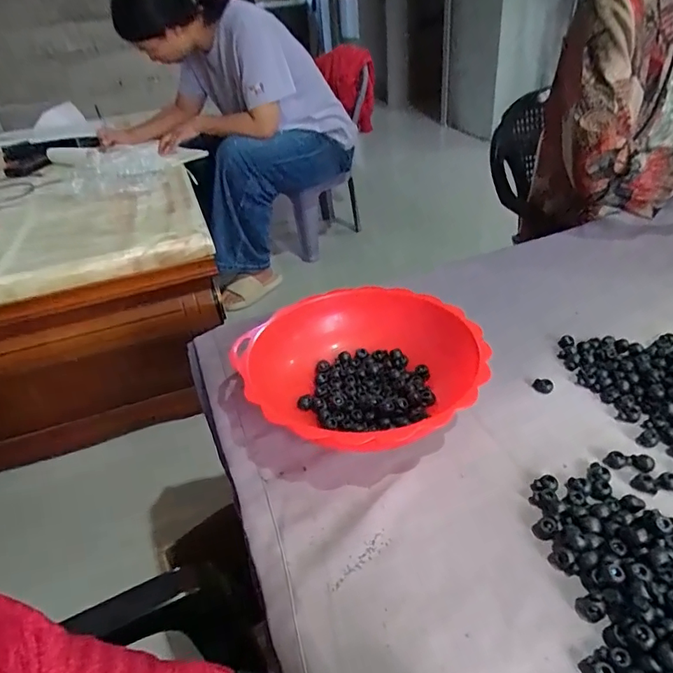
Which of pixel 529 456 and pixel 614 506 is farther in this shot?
pixel 529 456

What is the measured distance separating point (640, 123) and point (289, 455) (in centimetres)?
80.6

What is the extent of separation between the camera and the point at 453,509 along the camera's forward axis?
1.420 ft

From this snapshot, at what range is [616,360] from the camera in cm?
55.2

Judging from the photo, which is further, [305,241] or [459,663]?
[305,241]

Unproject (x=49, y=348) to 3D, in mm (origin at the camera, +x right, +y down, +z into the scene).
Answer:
(-620, 26, 1095)

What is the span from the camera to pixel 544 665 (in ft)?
1.088

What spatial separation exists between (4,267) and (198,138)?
83.9cm

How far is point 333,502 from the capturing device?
446mm

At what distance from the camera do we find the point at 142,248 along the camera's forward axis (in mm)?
1084

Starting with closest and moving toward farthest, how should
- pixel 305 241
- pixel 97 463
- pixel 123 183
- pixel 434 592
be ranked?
pixel 434 592, pixel 97 463, pixel 123 183, pixel 305 241

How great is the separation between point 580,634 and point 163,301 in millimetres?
1032

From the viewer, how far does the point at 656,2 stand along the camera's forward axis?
77.5 cm

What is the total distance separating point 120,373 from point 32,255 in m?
0.343

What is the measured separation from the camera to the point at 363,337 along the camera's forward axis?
59.2cm

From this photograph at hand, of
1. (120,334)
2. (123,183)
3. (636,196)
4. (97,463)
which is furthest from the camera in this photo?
(123,183)

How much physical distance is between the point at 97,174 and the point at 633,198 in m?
1.400

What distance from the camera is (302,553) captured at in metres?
0.404

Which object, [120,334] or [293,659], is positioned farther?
[120,334]

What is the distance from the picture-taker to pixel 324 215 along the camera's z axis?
2220mm

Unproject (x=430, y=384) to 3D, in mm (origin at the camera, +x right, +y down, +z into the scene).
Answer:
(103, 53, 549)

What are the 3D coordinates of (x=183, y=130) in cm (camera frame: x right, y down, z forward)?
(-51.0, -68.4, 166.3)

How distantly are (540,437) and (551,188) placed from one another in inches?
28.22
